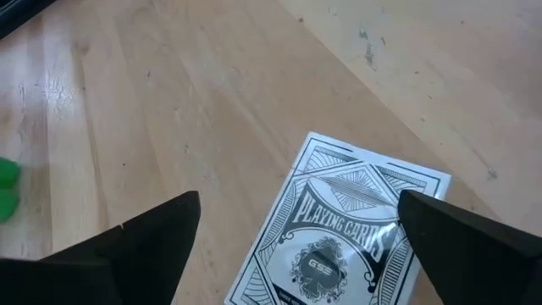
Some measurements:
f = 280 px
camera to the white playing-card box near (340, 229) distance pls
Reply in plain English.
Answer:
The white playing-card box near (340, 229) has a depth from the camera of 13.0 cm.
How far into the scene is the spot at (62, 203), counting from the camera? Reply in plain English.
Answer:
The picture puts the spot at (62, 203) at a depth of 19.7 cm.
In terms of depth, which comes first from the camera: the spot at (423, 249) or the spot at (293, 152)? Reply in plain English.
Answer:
Of the spot at (423, 249) and the spot at (293, 152), the lower depth value goes to the spot at (423, 249).
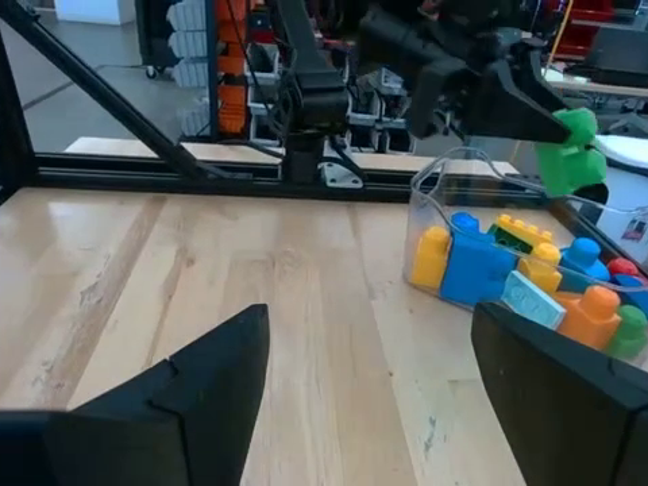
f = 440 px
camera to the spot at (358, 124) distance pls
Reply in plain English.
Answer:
The spot at (358, 124) has a depth from the camera of 210.6 cm.
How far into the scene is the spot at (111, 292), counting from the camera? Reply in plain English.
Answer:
The picture puts the spot at (111, 292) at a depth of 39.8 cm.
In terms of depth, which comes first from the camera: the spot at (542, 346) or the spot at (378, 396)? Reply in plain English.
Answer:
Of the spot at (542, 346) and the spot at (378, 396), the lower depth value goes to the spot at (542, 346).
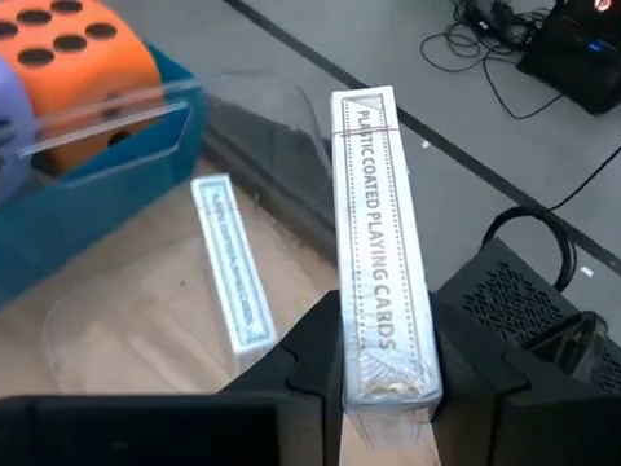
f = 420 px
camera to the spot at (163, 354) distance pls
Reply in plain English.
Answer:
The spot at (163, 354) has a depth from the camera of 23.3 cm.
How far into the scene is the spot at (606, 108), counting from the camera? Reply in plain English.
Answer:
The picture puts the spot at (606, 108) at a depth of 198.2 cm.
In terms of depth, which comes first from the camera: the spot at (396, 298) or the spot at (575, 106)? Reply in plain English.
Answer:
Of the spot at (396, 298) and the spot at (575, 106), the lower depth value goes to the spot at (396, 298).
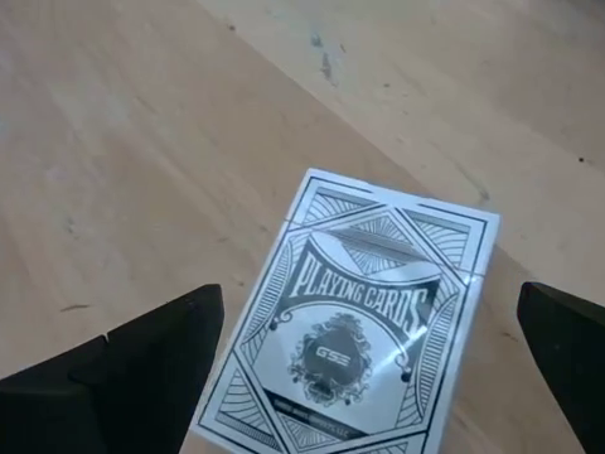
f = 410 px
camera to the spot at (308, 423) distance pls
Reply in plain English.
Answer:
The spot at (308, 423) has a depth from the camera of 12.6 cm.
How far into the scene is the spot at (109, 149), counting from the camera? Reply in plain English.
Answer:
The picture puts the spot at (109, 149) at a depth of 19.7 cm.
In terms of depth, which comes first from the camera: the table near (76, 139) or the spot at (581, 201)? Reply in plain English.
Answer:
Of the table near (76, 139) and the spot at (581, 201), the lower depth value goes to the spot at (581, 201).
